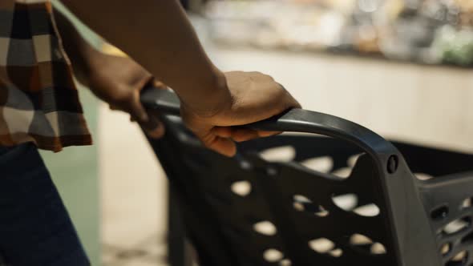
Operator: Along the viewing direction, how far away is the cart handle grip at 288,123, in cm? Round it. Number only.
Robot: 123
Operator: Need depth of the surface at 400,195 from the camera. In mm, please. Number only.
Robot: 1209
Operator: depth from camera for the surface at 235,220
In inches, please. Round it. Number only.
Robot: 58
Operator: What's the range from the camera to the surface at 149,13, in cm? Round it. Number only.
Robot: 113
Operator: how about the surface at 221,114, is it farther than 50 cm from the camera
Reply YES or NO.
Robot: YES
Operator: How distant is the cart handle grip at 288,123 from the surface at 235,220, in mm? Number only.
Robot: 299
